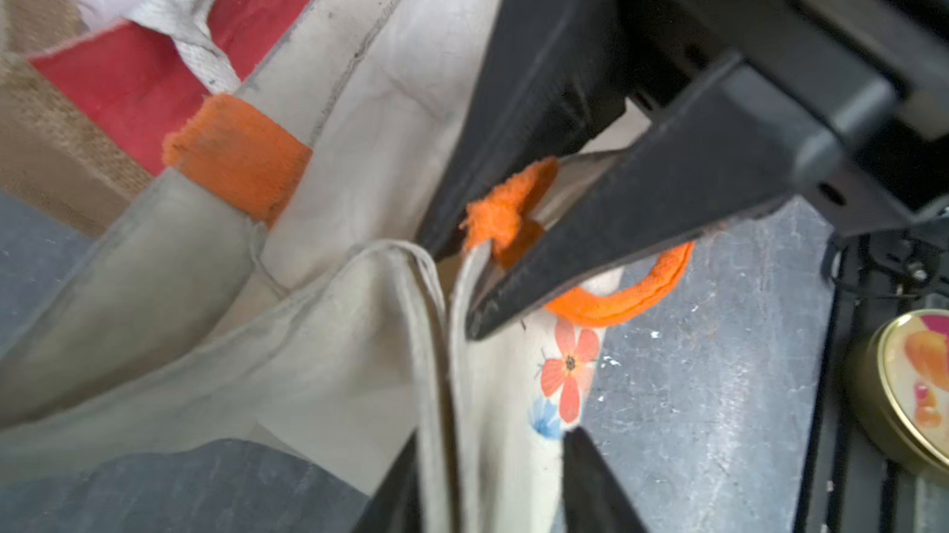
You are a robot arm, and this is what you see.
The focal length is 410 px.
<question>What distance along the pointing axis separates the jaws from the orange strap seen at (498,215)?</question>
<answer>About 2.4 centimetres.</answer>
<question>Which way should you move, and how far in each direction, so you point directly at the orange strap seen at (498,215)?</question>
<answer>Left 0.1 centimetres, then up 4.2 centimetres.</answer>
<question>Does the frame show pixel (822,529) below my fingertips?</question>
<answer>Yes.</answer>
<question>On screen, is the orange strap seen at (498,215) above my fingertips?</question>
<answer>Yes.</answer>
